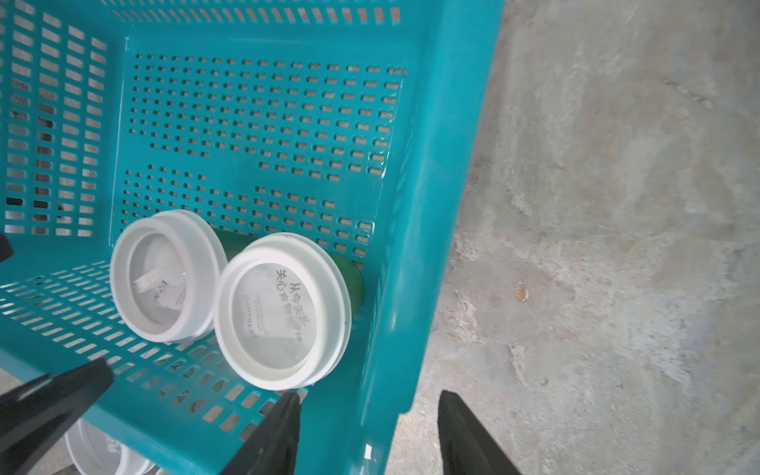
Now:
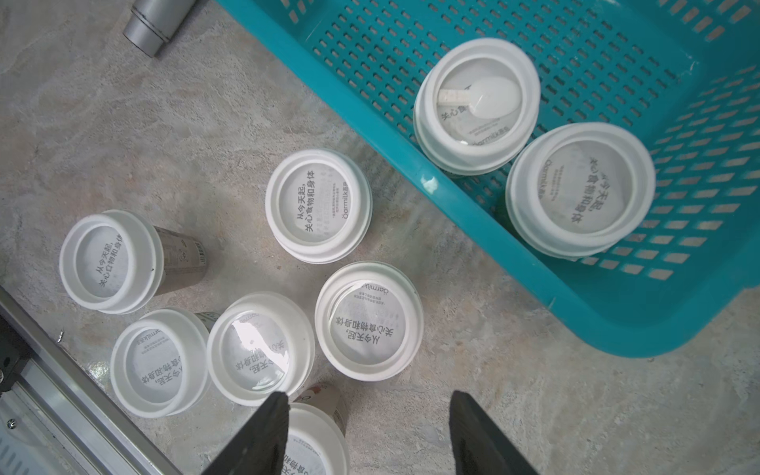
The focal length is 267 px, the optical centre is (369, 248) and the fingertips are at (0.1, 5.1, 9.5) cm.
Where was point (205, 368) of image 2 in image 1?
out of view
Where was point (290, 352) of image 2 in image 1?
out of view
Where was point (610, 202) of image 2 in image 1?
[309, 313]
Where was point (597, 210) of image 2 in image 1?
[308, 323]
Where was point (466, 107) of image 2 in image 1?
[164, 281]
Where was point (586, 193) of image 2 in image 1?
[286, 314]
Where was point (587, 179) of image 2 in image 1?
[280, 299]
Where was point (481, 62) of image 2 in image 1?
[153, 237]
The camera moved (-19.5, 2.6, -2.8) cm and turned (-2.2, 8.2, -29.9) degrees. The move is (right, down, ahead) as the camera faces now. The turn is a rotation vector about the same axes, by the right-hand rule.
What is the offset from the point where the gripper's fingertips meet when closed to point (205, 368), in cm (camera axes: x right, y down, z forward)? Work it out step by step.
Same point in image 1: out of view, so can't triangulate
Depth by eye ≈ 19.1 cm
Right of the camera ≈ -11.7 cm
Down from the camera ≈ 7.9 cm
Offset = (right, down, depth) - fingertips = (-11.7, 7.9, 19.1) - (0.1, 5.1, 9.5) = (-11.8, 2.8, 9.6) cm
If I closed now, would that point be between the fingertips? no
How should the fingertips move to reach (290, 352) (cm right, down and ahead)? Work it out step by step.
Same point in image 1: out of view, so can't triangulate
Depth by eye ≈ 17.4 cm
Right of the camera ≈ -5.1 cm
Down from the camera ≈ 6.3 cm
Offset = (right, down, depth) - fingertips = (-5.1, 6.3, 17.4) - (0.1, 5.1, 9.5) = (-5.2, 1.2, 7.9) cm
If I closed now, would that point be between the fingertips? no
